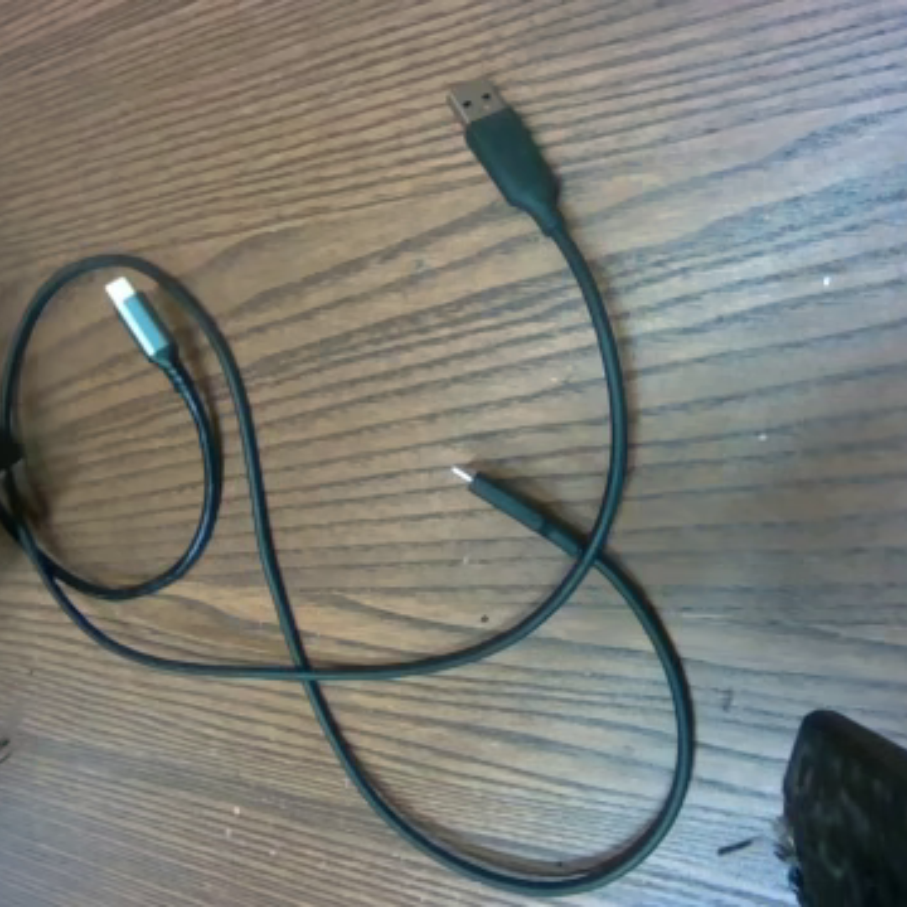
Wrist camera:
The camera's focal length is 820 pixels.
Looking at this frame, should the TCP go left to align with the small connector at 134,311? Yes.
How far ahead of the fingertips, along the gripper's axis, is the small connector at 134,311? Looks like 0.211 metres.
